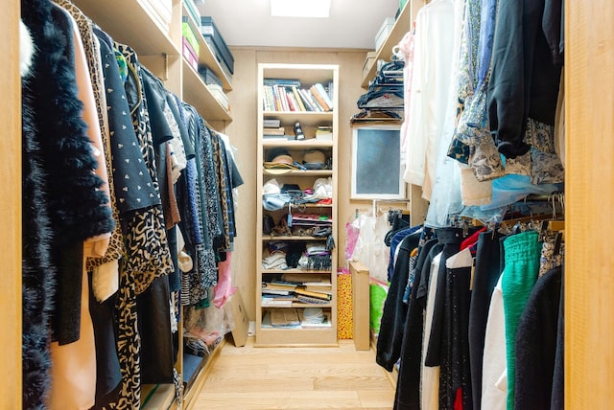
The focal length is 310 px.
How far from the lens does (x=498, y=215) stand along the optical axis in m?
0.93

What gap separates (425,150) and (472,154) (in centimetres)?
39

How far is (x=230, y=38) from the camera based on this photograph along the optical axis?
237cm

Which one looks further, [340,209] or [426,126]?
[340,209]

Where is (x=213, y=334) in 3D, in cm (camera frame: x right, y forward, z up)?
(-57, 189, -79)

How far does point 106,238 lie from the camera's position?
59 centimetres

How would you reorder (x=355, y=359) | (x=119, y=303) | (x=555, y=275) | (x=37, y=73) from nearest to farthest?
1. (x=37, y=73)
2. (x=555, y=275)
3. (x=119, y=303)
4. (x=355, y=359)

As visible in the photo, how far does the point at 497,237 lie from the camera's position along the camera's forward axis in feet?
2.91

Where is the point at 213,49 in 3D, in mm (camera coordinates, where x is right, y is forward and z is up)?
(-607, 2010, 1012)

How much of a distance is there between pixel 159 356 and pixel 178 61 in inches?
46.5

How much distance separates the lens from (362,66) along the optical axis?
2.53 meters

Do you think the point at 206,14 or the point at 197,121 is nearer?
the point at 197,121

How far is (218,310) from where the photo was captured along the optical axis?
74.4 inches

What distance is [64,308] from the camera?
59 cm

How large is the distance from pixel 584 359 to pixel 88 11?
1.62 metres

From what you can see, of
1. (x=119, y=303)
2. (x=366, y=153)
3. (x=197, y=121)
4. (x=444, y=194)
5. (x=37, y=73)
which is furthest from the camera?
(x=366, y=153)

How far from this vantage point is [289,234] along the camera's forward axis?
7.49 feet

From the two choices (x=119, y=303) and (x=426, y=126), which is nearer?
(x=119, y=303)

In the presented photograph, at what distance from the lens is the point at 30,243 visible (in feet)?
1.72

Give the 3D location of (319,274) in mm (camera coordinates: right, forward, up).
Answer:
(100, 2387, -536)

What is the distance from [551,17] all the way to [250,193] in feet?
7.15

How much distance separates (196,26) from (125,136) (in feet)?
4.06

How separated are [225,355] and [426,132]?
187 cm
